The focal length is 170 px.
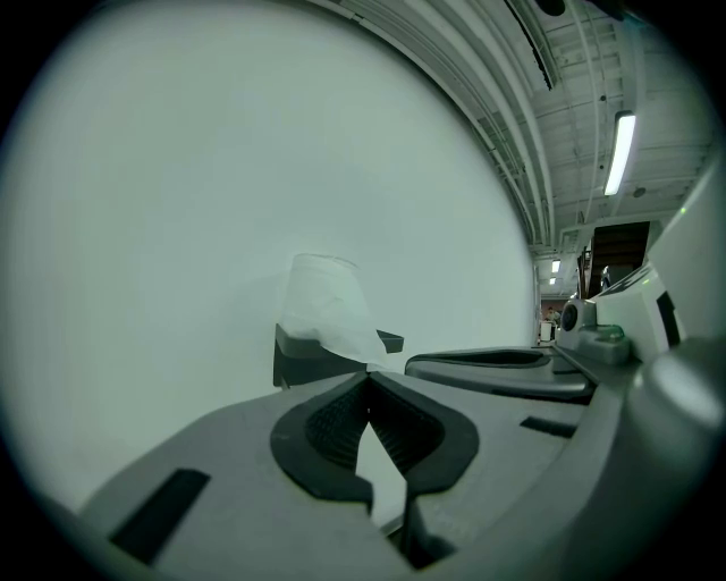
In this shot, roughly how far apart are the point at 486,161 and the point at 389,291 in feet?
5.21

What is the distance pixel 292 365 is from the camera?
8.79 inches

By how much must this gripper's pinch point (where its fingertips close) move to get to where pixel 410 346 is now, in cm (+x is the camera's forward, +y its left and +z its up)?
(27.9, -10.1, -8.3)

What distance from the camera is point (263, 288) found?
0.22 metres

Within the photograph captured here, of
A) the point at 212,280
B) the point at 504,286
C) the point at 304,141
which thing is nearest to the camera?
the point at 212,280

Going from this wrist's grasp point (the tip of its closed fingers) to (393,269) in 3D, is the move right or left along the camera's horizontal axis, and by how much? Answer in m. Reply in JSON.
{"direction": "right", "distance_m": 0.054}

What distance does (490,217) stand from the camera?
85.3cm

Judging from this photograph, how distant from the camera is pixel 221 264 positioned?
0.617 ft

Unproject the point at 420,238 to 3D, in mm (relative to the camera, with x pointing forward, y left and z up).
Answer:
(421, -145, 132)

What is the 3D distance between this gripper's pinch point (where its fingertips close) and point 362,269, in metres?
0.23

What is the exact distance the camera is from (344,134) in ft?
0.97

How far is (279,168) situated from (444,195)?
20.56 inches

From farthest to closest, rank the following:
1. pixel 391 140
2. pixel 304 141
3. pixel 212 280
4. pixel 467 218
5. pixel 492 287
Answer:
pixel 492 287
pixel 467 218
pixel 391 140
pixel 304 141
pixel 212 280

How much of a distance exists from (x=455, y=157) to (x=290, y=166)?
0.81 metres

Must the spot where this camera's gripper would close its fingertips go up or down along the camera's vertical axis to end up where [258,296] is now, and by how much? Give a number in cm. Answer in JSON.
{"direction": "up", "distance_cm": 4.3}

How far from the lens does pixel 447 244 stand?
503 mm

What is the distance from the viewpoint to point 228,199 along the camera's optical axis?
0.19 m

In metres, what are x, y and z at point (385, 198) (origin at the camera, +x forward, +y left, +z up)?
(0.358, -0.047, 0.207)

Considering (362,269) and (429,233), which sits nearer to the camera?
(362,269)

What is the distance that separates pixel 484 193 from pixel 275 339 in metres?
1.26

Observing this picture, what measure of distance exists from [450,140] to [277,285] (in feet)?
3.37

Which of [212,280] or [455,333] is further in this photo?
[455,333]

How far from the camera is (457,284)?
20.93 inches

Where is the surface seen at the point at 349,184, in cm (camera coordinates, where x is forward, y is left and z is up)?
(30.5, 2.8, 20.7)

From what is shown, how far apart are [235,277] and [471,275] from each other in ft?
2.35

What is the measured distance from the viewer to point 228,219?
0.19 m

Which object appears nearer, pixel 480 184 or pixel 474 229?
pixel 474 229
